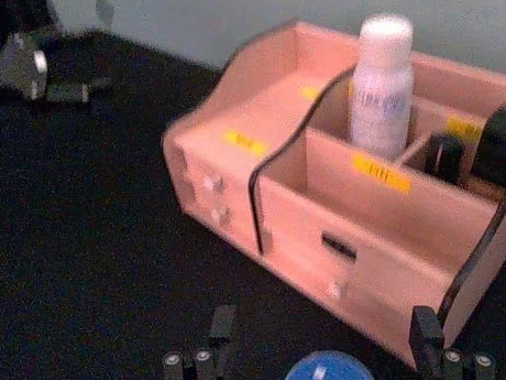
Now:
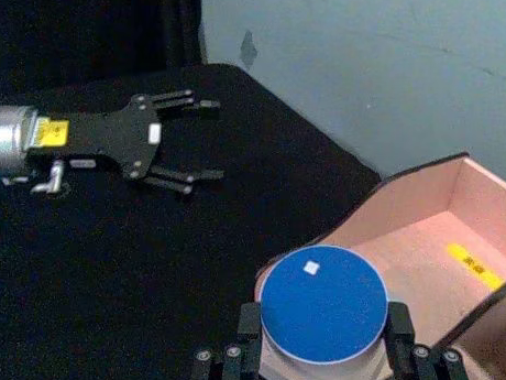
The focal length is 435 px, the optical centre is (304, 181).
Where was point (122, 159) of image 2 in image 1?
[19, 84]
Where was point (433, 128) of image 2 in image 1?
[278, 22]
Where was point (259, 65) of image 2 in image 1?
[117, 17]
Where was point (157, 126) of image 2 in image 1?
[41, 54]
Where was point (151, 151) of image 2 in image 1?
[43, 73]
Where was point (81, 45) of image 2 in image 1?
out of view
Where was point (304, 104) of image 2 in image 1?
[170, 42]
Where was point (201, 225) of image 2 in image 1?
[106, 148]
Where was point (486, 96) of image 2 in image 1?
out of view
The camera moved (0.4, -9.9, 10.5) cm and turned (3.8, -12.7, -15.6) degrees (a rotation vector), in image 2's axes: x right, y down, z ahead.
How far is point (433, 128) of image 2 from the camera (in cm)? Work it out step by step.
Match in image 1: (278, 22)
Lens distortion: small
Without the rotation = (278, 22) rotated by (-3.8, 12.7, 15.6) degrees = (414, 63)
Disparity in y = 63 - 128 = -65 px
Pixels from centre = 63 - 181 = -118 px
Depth = (focal length × move down - pixels from centre × move ahead) / disparity = (435 × (-9.9) - (-118) × 10.5) / (-65) = (-4306.5 - (-1239)) / (-65) = -3067.5 / (-65) = 47.2 cm
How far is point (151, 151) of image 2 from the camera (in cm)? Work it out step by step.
Match in image 1: (43, 73)
Lens distortion: small
Without the rotation = (43, 73) rotated by (-3.8, 12.7, 15.6) degrees = (192, 64)
Disparity in y = 64 - 151 = -87 px
Pixels from centre = 64 - 181 = -117 px
Depth = (focal length × move down - pixels from centre × move ahead) / disparity = (435 × (-9.9) - (-117) × 10.5) / (-87) = (-4306.5 - (-1228.5)) / (-87) = -3078 / (-87) = 35.4 cm
